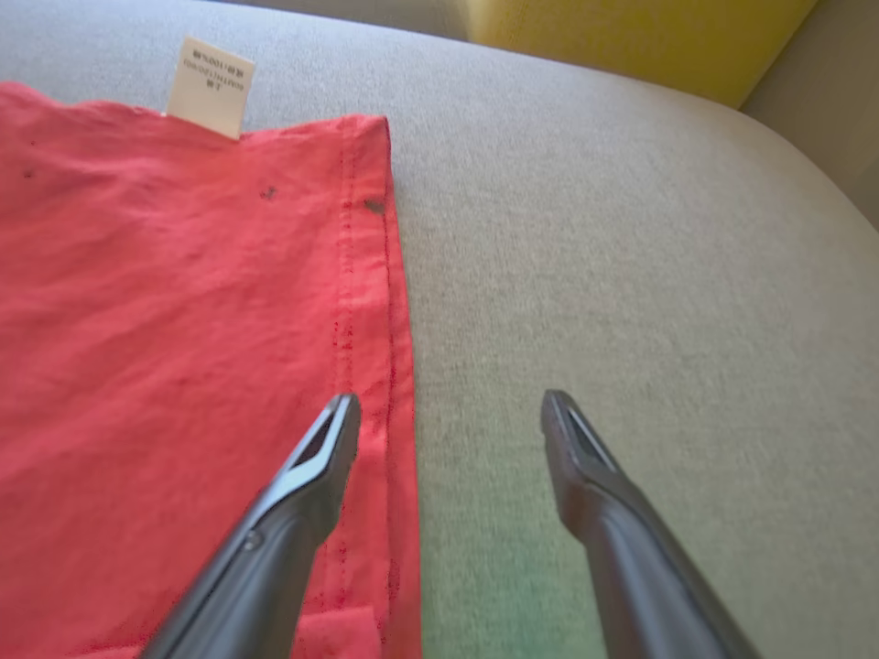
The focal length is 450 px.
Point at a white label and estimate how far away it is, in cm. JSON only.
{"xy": [211, 87], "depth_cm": 16.5}
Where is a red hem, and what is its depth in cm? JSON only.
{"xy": [368, 275], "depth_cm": 15.1}
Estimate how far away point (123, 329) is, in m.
0.122
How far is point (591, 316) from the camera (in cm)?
17.7
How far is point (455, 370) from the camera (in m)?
0.152
